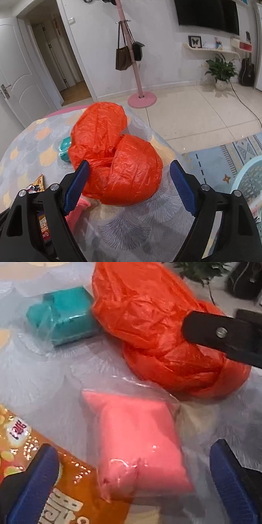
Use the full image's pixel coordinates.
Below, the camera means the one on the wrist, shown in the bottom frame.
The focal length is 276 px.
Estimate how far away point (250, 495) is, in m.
0.080
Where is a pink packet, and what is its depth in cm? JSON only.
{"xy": [140, 439], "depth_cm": 12.5}
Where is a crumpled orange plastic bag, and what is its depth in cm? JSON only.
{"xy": [154, 318], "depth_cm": 16.8}
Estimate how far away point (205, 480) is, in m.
0.147
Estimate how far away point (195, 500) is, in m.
0.137
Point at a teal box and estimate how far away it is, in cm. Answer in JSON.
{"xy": [64, 314], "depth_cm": 17.4}
